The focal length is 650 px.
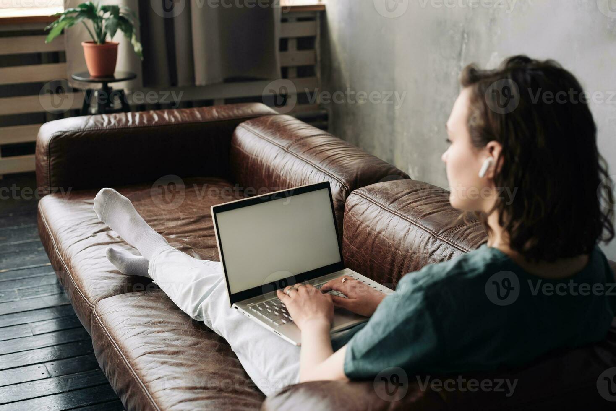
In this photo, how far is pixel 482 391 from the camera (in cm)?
82

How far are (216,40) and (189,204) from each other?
5.39ft

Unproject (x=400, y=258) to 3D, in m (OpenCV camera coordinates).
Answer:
(0.20, 0.12, 1.42)

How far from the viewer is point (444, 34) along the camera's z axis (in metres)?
2.74

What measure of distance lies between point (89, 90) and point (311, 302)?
8.22 ft

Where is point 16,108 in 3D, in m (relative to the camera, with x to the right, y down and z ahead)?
(-1.53, -0.51, 3.45)

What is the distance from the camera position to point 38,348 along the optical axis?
202 cm

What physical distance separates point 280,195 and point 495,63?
4.55 feet

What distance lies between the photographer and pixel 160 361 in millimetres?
1283

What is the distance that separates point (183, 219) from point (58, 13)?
1.67m

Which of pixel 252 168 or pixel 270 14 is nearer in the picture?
pixel 252 168

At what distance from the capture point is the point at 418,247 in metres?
1.37

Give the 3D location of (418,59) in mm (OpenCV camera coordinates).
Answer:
(500, -657, 2947)

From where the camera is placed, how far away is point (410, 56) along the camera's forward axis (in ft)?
9.89

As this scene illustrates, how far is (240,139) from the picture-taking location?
7.73ft

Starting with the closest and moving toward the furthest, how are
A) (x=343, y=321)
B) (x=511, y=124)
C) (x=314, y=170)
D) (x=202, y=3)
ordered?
(x=511, y=124)
(x=343, y=321)
(x=314, y=170)
(x=202, y=3)

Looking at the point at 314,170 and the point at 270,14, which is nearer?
the point at 314,170

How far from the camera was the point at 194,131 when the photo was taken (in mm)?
2408

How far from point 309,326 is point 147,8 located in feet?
9.09

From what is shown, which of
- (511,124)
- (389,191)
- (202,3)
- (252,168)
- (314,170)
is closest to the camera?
(511,124)

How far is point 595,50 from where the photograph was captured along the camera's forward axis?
78.0 inches

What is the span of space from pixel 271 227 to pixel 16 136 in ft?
8.54

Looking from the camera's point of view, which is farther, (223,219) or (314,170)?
(314,170)
